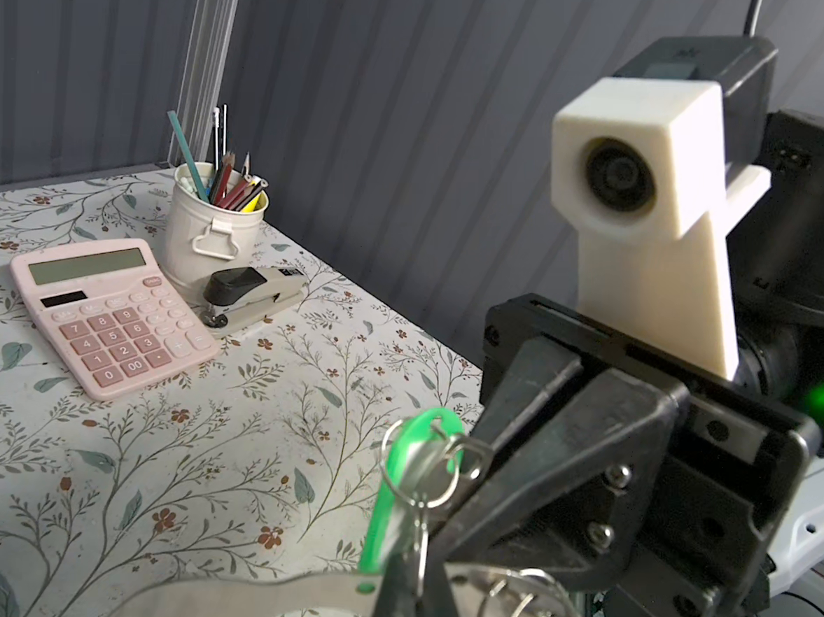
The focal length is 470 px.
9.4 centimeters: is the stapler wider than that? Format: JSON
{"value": false}
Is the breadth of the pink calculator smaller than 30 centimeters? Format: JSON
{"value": true}
